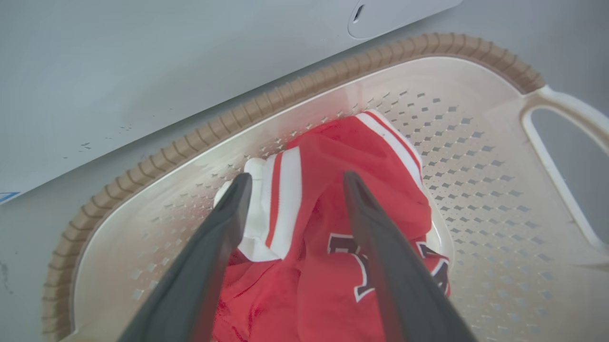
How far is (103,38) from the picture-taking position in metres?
0.12

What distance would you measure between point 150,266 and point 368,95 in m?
0.18

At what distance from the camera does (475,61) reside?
14.2 centimetres

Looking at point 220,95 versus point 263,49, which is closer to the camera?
point 263,49

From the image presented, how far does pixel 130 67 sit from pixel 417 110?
218 mm

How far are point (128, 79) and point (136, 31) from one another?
48 mm

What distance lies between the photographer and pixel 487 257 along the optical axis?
8.99 inches

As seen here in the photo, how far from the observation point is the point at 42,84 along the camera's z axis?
133mm

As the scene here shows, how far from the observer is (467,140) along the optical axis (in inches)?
7.97

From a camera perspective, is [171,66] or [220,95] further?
[220,95]

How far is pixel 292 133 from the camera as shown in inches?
6.18

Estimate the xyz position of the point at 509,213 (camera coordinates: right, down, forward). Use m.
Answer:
(0.182, 0.043, 0.197)

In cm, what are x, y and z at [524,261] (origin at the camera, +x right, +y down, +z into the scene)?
(19.3, 8.5, 19.2)

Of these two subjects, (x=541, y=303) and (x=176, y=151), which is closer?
(x=176, y=151)

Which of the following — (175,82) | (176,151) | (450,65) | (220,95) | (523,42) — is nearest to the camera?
(176,151)

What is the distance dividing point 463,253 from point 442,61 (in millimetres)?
218

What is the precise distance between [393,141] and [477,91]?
0.241 feet

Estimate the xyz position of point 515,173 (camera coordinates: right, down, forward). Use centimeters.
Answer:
(17.0, 0.7, 18.0)

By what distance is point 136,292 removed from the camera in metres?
0.14

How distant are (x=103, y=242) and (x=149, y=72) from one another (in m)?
0.12

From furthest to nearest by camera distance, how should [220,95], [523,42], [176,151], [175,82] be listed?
[523,42], [220,95], [175,82], [176,151]

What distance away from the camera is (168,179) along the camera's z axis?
0.13 meters

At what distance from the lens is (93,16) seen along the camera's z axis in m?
0.11
